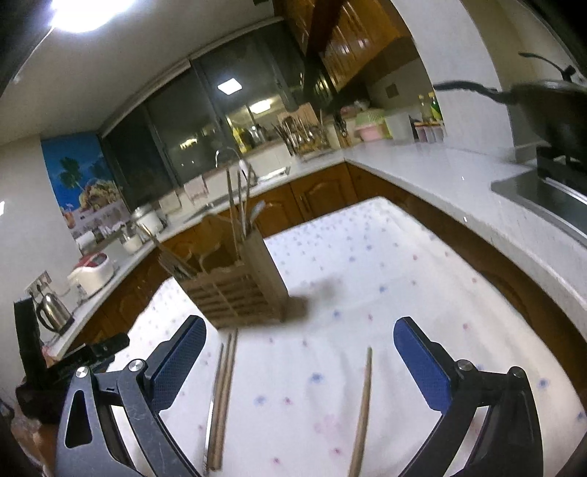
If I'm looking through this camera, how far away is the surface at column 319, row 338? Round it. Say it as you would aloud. Twenty-eight centimetres
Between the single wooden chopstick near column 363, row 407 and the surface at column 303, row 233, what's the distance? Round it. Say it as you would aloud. Forty-six centimetres
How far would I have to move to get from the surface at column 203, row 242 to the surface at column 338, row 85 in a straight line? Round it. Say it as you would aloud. One hundred sixty-six centimetres
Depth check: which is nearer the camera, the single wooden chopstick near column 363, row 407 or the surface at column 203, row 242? The single wooden chopstick near column 363, row 407
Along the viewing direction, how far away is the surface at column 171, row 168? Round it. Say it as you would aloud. One hundred eighty-one centimetres
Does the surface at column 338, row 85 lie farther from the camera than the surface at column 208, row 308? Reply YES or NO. YES
